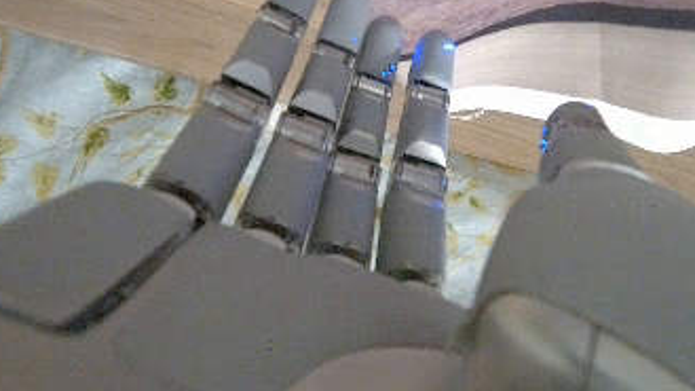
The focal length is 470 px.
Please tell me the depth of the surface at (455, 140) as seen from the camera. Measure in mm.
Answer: 492
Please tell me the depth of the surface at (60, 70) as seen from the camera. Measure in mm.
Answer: 515
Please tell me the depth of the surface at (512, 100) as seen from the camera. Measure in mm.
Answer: 257
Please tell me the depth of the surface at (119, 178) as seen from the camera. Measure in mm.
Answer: 501
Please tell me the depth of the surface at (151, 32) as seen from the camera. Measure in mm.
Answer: 428
